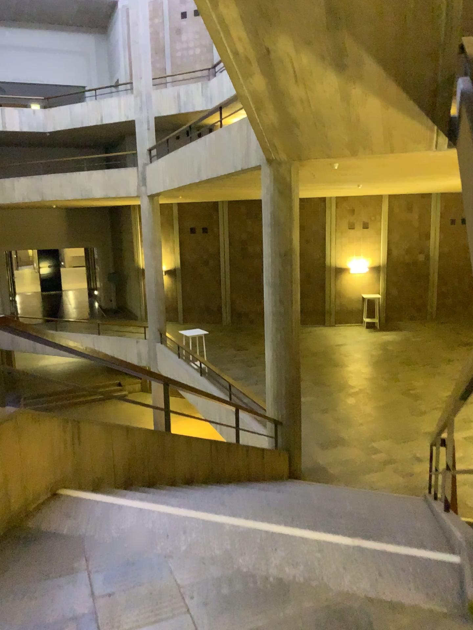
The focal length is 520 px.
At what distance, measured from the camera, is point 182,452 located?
4.25m

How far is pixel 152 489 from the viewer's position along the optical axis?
3.22 metres

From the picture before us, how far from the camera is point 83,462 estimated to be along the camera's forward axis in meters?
2.96

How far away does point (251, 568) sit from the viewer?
205 cm

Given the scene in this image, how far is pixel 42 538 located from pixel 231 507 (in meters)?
0.96

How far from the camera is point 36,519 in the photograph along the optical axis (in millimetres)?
2439

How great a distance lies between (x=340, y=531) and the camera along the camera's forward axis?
7.54 feet

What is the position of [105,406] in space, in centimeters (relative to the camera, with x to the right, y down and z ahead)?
(-82, 62, 331)

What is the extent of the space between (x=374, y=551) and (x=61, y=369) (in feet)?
6.02

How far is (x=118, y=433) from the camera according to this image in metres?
3.34

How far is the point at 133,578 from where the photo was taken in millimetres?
2006

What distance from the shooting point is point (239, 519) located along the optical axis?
2412mm

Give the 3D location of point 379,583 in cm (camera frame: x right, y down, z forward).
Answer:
(53, 102, 194)

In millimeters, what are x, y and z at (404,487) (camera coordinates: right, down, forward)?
(1449, 1542, 4508)
